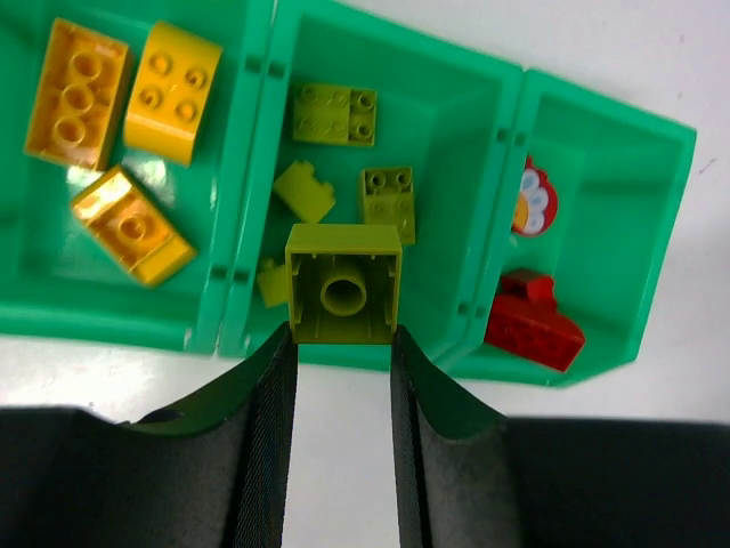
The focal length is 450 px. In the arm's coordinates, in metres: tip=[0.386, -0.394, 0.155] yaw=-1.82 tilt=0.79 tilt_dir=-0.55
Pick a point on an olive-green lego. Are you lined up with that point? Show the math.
Olive-green lego: pixel (343, 267)
Where the gripper would land, going straight down: (345, 329)
Error right in the image ~ -0.004 m
Error up in the image ~ 0.023 m
Image right, in the arm's axes = (cos(yaw), sin(yaw)) = (cos(-1.82), sin(-1.82)) = (-0.247, -0.969)
Image up, in the arm's axes = (-sin(yaw), cos(yaw)) = (0.969, -0.247)
Move = error right * image right + error up * image up = -0.004 * (-0.247, -0.969) + 0.023 * (0.969, -0.247) = (0.023, -0.002) m
Goal = tip + move = (0.386, -0.394) + (0.023, -0.002) = (0.409, -0.396) m
Distance to move = sqrt(0.023**2 + (-0.002)**2) = 0.023 m
Lined up (within 0.02 m)? 0.023 >= 0.02, so no
